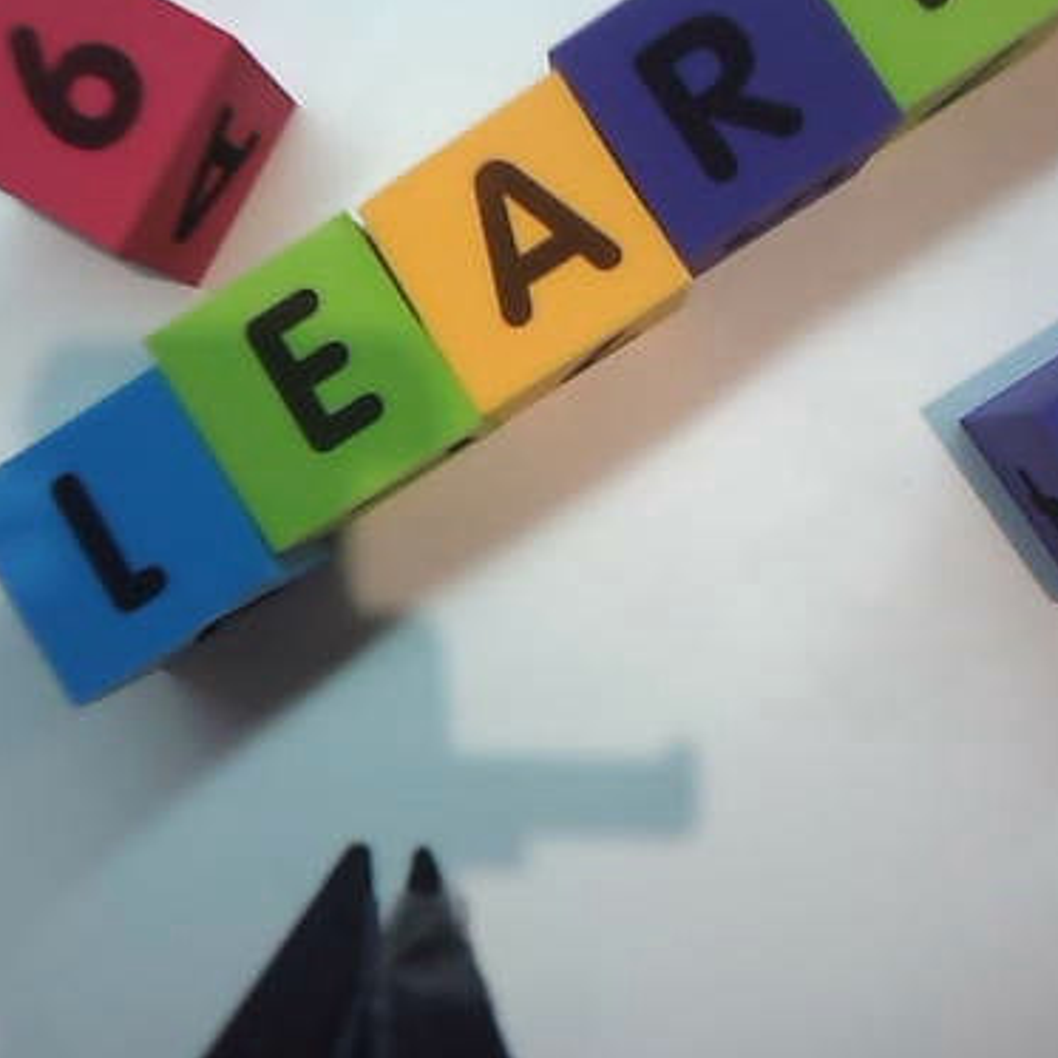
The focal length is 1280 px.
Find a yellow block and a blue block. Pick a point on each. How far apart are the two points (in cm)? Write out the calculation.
Yellow block: at (523, 245), depth ≈ 25.2 cm
Blue block: at (112, 529), depth ≈ 25.8 cm
Offset in the image plane ≈ 10.0 cm
Depth offset = 25.8 - 25.2 = 0.6 cm
Distance = √(offset in the image plane² + depth offset²) = √(10.0² + 0.6²) = 10.0 cm
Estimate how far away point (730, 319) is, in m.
0.299
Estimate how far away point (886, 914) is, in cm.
29.3
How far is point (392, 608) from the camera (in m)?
0.304
